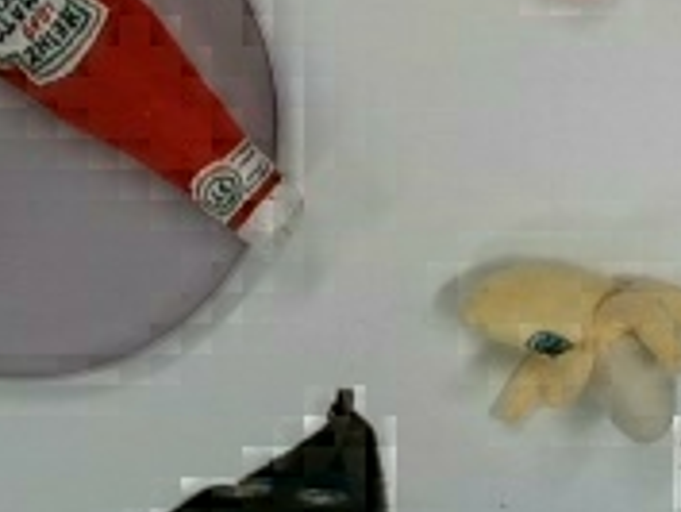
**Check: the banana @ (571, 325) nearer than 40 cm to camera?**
No

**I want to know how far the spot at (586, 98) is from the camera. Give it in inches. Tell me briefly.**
From the viewpoint of this photo, the spot at (586, 98) is 23.7 in away.

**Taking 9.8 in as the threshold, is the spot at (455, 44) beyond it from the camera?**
Yes

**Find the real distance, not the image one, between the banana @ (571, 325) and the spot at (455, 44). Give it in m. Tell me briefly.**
The direct distance between the banana @ (571, 325) and the spot at (455, 44) works out to 0.152 m.

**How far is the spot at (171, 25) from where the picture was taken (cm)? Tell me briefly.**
The camera is separated from the spot at (171, 25) by 56.0 cm.

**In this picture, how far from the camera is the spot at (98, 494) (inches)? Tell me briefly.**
The range from the camera to the spot at (98, 494) is 22.9 in.

